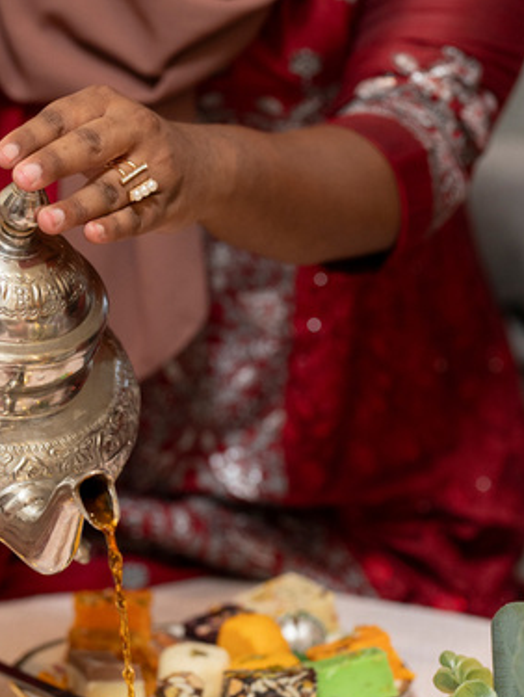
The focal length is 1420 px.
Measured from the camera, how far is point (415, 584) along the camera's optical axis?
4.98 feet

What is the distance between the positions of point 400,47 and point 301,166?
0.27 meters

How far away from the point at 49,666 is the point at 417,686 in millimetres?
252

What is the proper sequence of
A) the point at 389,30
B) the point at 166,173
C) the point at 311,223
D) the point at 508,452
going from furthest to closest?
the point at 508,452, the point at 389,30, the point at 311,223, the point at 166,173

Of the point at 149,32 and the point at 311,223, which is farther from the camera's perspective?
the point at 149,32

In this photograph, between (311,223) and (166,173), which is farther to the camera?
(311,223)

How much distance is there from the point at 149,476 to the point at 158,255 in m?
0.27

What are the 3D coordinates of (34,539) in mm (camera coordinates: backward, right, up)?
(-703, -113, -95)

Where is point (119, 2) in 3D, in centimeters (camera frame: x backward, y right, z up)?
(-130, -13, 31)

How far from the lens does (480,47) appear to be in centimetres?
129

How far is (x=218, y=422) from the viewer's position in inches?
57.9

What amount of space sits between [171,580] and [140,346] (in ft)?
0.84

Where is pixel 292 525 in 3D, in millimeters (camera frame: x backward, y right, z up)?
(-1520, 33, -189)

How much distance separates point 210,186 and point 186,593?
0.47m

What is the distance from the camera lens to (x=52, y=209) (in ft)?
2.35

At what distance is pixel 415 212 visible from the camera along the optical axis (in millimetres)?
1183

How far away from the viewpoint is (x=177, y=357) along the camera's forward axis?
1458 mm

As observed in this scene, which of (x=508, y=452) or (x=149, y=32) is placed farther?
(x=508, y=452)

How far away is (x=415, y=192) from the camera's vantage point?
1.18 metres

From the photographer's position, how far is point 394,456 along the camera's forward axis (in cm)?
153

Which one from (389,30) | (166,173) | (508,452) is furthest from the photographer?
(508,452)

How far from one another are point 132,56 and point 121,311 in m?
0.23

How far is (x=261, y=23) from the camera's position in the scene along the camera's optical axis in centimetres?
135
